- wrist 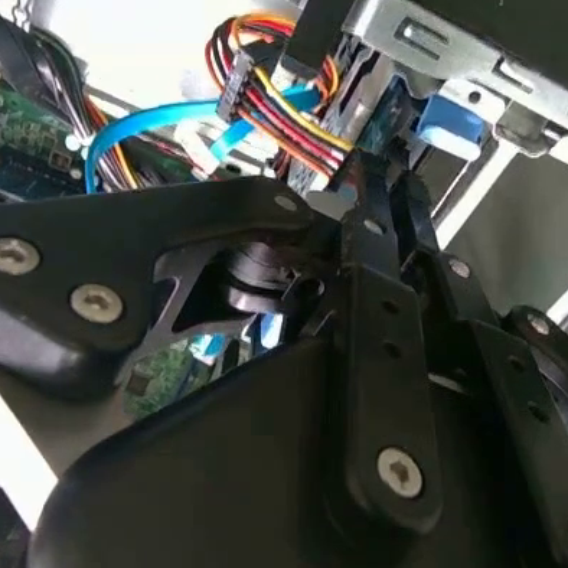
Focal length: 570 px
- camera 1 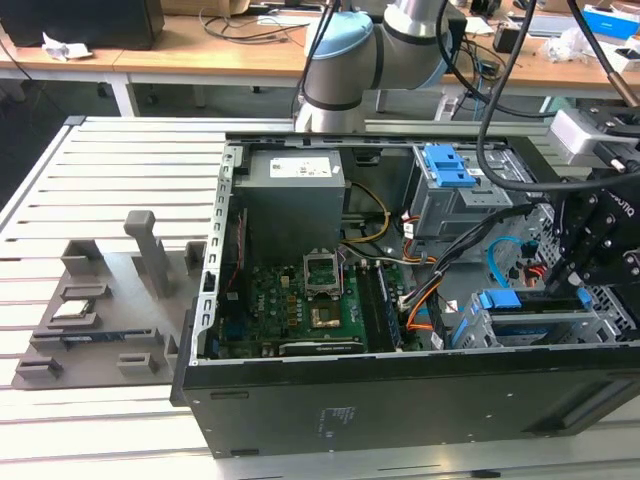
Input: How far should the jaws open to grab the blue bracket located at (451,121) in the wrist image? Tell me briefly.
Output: It measures about 0.7 inches.
